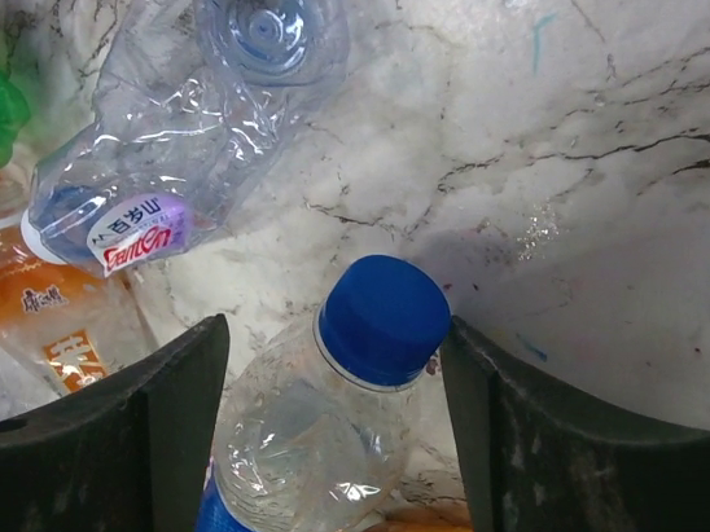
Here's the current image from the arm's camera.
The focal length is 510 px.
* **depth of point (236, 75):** 0.111 meters
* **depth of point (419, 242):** 0.145 meters
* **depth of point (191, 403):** 0.108 meters
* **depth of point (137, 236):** 0.193 meters
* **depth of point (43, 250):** 0.216 meters
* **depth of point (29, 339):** 0.246 meters
